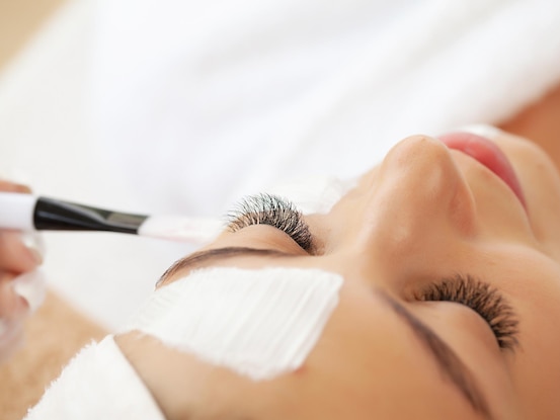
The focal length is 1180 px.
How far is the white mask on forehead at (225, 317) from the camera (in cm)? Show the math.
Edges: (134, 323), (326, 323)
Actual span ~ 5.3 cm
Span in the image = 326 - 134 = 192 px
Distance = focal length * actual span / span in the image = 1180 * 5.3 / 192 = 32.6 cm
